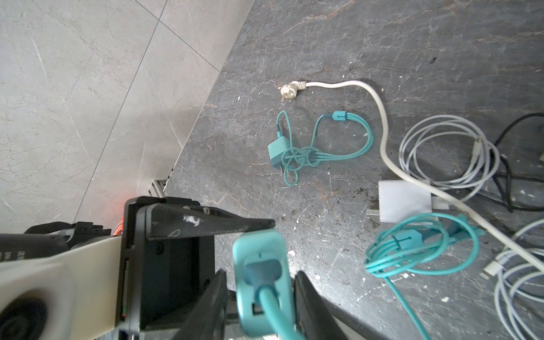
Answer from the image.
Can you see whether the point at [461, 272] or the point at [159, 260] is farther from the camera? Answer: point at [461, 272]
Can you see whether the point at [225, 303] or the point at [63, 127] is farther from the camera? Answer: point at [63, 127]
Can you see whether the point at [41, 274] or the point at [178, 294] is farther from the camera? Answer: point at [178, 294]
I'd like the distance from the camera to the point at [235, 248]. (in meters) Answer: 0.091
